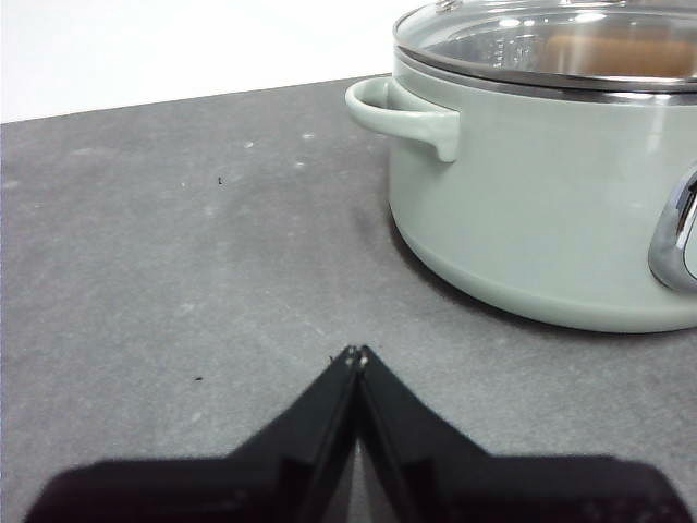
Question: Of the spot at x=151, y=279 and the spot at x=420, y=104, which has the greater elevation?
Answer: the spot at x=420, y=104

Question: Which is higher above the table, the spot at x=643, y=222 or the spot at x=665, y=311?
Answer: the spot at x=643, y=222

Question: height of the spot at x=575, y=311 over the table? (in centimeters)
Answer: 3.1 cm

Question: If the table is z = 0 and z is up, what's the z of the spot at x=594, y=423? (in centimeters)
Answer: 0.0 cm

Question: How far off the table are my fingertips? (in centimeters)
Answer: 10.7 cm

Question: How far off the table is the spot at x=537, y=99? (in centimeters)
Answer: 13.5 cm

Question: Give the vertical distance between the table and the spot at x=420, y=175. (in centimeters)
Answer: 8.4 cm

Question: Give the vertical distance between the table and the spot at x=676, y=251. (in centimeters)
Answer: 7.5 cm

